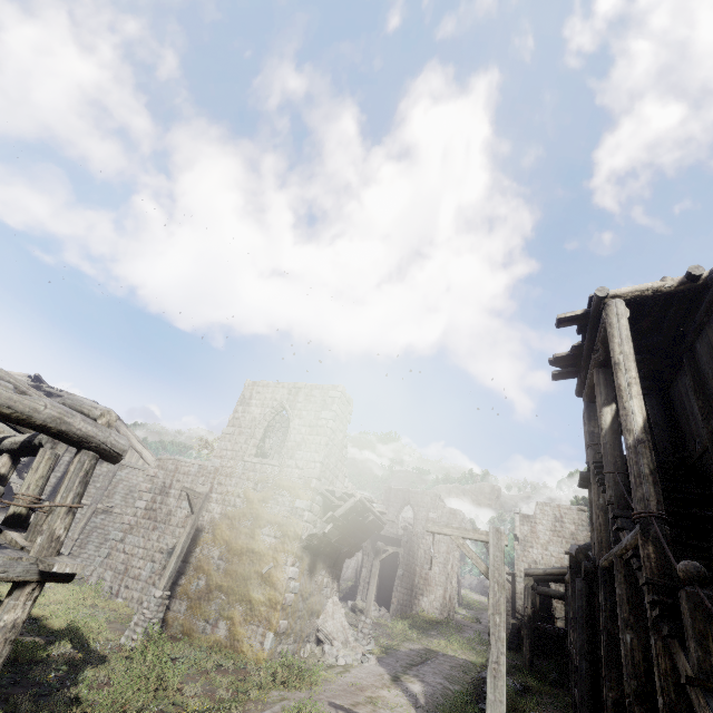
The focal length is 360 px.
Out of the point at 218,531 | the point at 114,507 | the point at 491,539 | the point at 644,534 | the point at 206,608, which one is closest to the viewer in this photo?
the point at 644,534

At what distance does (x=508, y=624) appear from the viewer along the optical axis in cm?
2931

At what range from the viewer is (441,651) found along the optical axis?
20219mm

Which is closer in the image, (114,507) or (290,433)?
(290,433)

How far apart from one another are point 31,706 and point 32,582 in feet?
14.5

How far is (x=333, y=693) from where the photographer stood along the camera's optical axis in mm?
11023

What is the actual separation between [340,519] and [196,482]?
28.2 ft

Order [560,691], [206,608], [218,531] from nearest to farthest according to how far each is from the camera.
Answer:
[206,608], [218,531], [560,691]

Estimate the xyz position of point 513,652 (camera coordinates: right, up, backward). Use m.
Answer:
(10.72, -20.25, -24.41)

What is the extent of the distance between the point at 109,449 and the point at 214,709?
21.1 ft

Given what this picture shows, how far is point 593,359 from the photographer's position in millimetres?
10086

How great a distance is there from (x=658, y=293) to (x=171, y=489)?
22035 millimetres

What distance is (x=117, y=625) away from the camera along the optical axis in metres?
14.1

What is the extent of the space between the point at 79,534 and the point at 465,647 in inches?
967

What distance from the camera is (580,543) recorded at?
101 ft

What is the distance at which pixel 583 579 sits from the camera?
1127cm

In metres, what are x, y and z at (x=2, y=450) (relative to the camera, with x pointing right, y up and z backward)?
(-9.39, -2.50, -9.46)

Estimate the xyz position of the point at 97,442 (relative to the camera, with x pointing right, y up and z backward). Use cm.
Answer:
(-514, -171, -708)

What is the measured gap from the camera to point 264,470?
659 inches

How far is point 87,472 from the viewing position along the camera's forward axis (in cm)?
684

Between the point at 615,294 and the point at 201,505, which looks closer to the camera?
the point at 615,294

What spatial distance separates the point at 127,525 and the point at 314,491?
1102cm

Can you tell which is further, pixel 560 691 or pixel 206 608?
pixel 560 691
